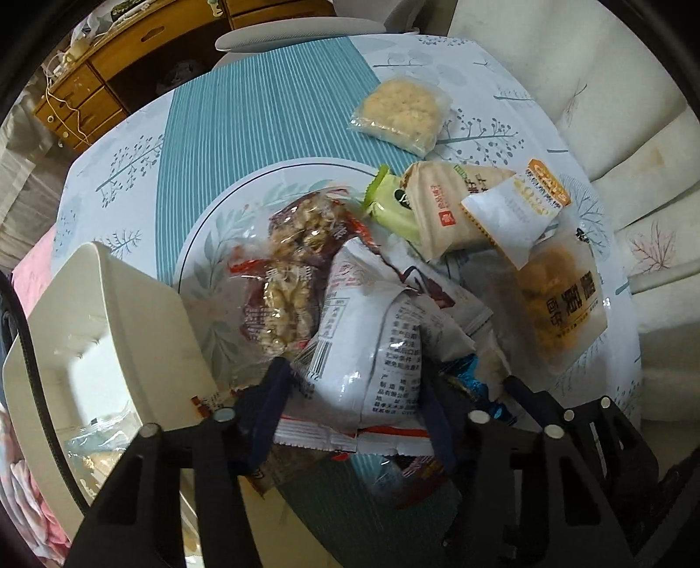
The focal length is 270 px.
Q1. Does the white plate seen at (228, 219) lie farther from the camera than the peanut candy bag seen at (289, 280)?
A1. yes

Q2. How far from the camera would you say the rice cracker pack seen at (400, 114) is (m)? Leave out the unit.
A2. 0.165

Q3. Work out which of the beige packet seen at (442, 214) and the cream storage bin seen at (118, 332) is closer to the camera.
A3. cream storage bin

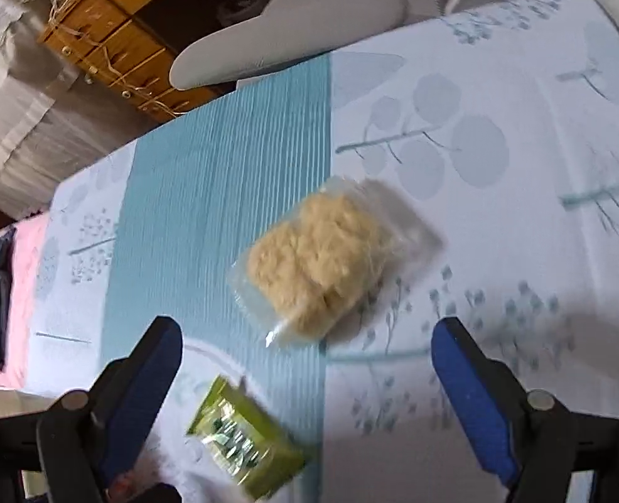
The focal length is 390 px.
Q4. Does pixel (417, 405) lie farther from the camera than pixel (495, 467)?
A4. yes

Q5. How far from the camera would you say pixel (255, 377) is (m)? Leave out the unit.
A5. 0.221

Q6. Work out which of pixel (63, 115) and pixel (25, 341) is closer to the camera.
A6. pixel (25, 341)

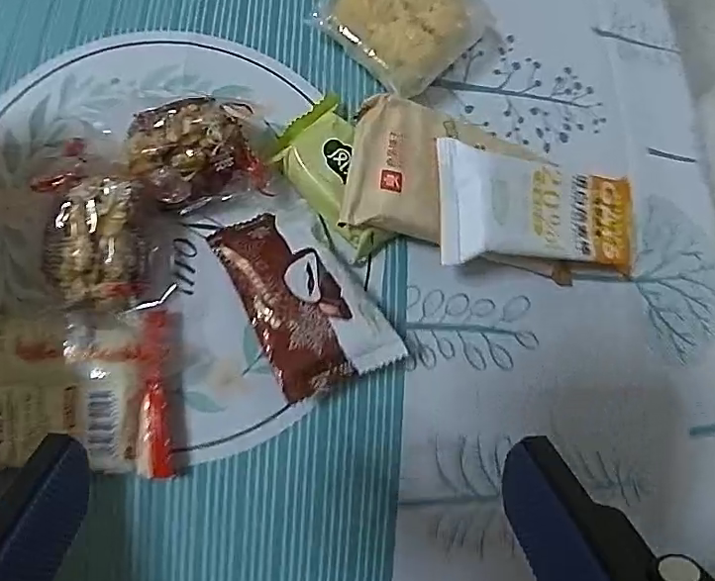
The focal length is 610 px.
Q7. How far from the camera would you say the brown-and-white coffee sachet seen at (303, 305) is (m)? Leave out the unit.
A7. 0.247

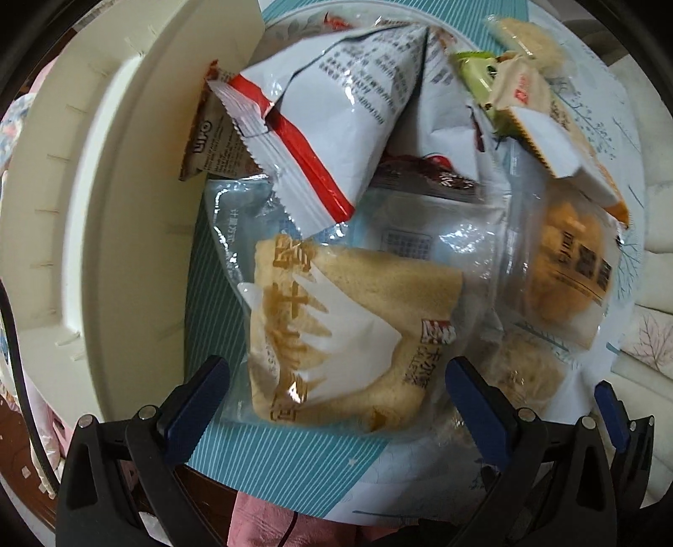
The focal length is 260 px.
Q8. How far from the camera would you say the bench seen at (290, 476) is (m)? Leave out the unit.
A8. 0.145

